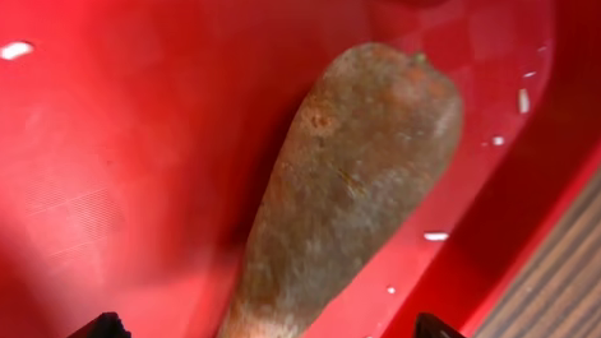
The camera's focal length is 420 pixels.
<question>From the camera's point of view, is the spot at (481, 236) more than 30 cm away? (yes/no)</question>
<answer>No</answer>
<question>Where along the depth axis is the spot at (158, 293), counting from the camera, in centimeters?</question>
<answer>Approximately 11.5 cm</answer>
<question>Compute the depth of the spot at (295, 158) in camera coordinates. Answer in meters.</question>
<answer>Approximately 0.087 m</answer>
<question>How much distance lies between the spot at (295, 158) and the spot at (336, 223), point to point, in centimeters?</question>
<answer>Approximately 1.6 cm</answer>
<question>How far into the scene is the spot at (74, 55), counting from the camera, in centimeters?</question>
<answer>Approximately 9.2 cm</answer>
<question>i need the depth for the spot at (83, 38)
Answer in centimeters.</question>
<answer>Approximately 9.1 cm</answer>
